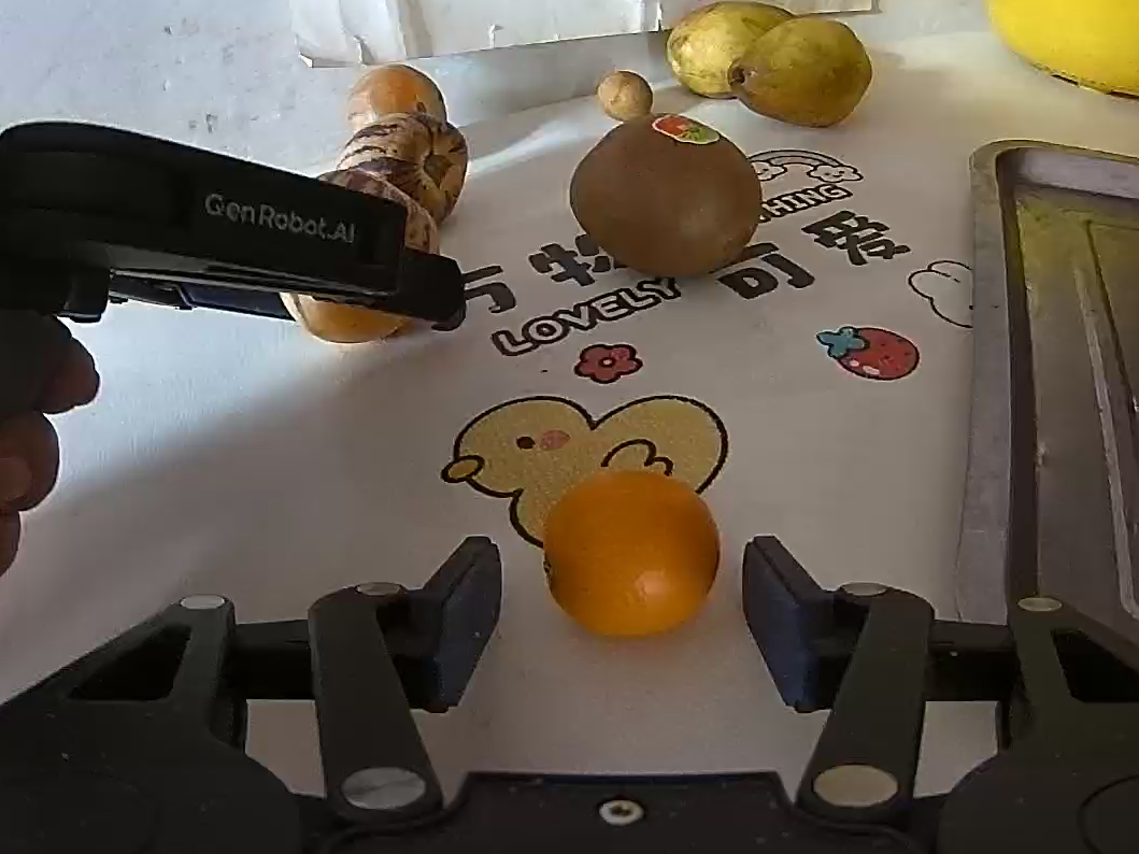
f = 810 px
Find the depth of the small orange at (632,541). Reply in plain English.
From the look of it, the small orange at (632,541) is 15.0 centimeters from the camera.
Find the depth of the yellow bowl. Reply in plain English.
From the look of it, the yellow bowl is 38.0 centimeters from the camera.
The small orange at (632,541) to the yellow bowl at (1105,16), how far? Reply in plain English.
The direct distance between the small orange at (632,541) and the yellow bowl at (1105,16) works out to 43.5 centimeters.
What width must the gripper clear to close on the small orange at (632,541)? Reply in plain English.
To fit around the small orange at (632,541), the fingers should spread 3.4 centimeters.
